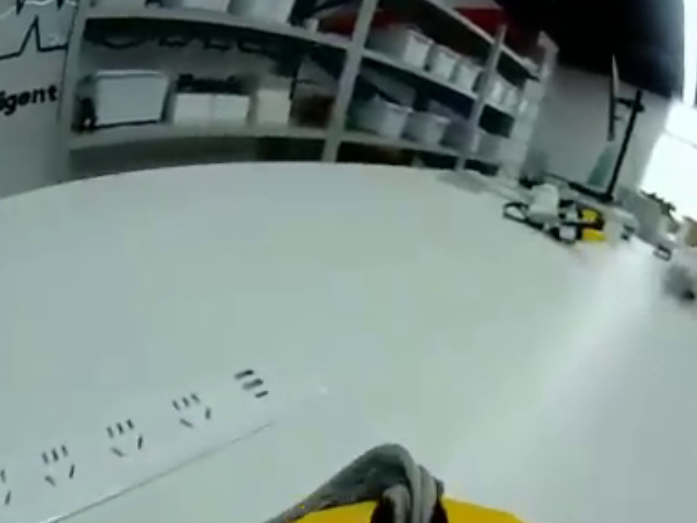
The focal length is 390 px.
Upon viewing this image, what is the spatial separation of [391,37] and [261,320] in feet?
8.94

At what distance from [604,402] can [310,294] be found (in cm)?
26.9

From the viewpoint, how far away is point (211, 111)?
196.2 centimetres

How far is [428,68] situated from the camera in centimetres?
266.0

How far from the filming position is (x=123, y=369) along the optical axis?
0.21m

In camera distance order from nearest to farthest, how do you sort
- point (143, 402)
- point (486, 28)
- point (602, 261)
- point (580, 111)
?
point (143, 402) → point (602, 261) → point (486, 28) → point (580, 111)

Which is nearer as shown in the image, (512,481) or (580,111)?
(512,481)

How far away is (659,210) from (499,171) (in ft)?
8.39

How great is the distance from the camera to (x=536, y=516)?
15.5 centimetres

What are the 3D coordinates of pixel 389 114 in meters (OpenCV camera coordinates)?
(0.269, -1.078, 2.693)

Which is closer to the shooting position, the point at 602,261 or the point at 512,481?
the point at 512,481

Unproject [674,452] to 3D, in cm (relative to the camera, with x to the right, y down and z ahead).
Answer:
(26.6, 14.5, 20.6)

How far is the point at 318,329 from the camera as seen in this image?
28.8 cm

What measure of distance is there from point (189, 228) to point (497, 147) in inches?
162.19

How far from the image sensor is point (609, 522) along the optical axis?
0.15 m

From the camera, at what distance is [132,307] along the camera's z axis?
269mm

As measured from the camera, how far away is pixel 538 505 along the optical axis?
16.2 cm

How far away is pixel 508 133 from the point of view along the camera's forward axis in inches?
168.75

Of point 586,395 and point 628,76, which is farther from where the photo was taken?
point 628,76

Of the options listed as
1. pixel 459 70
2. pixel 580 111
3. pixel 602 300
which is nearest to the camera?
pixel 602 300

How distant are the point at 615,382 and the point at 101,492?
0.40 meters

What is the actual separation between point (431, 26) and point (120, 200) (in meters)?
3.28

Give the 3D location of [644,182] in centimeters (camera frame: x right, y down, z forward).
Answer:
(406.0, -133.4, 426.5)
